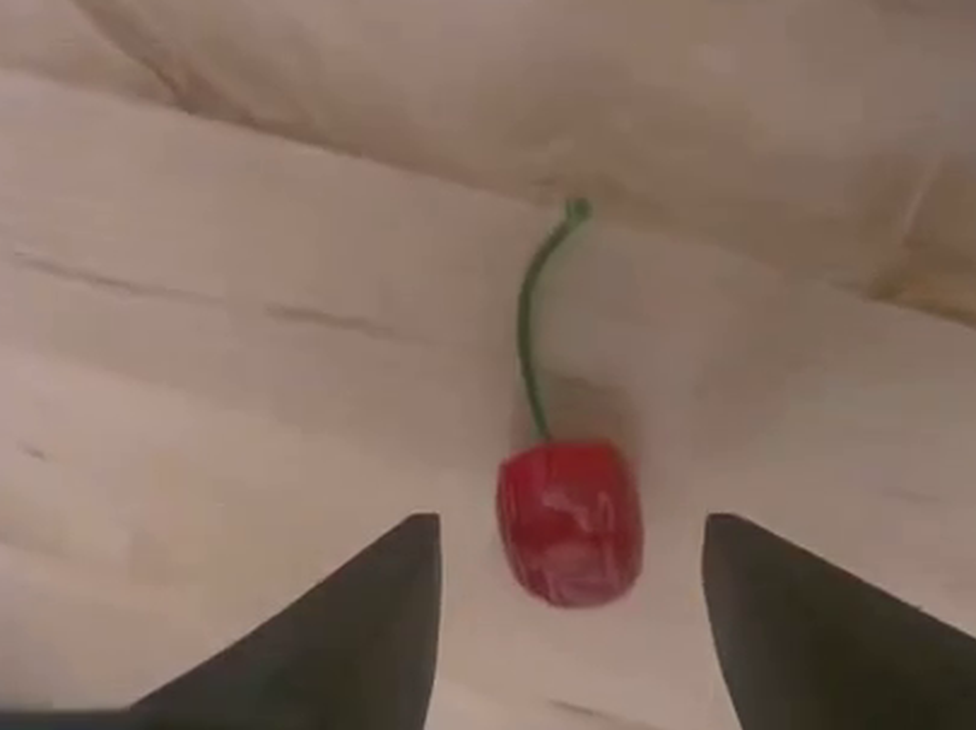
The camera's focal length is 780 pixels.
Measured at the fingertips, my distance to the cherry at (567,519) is 0.7 centimeters.
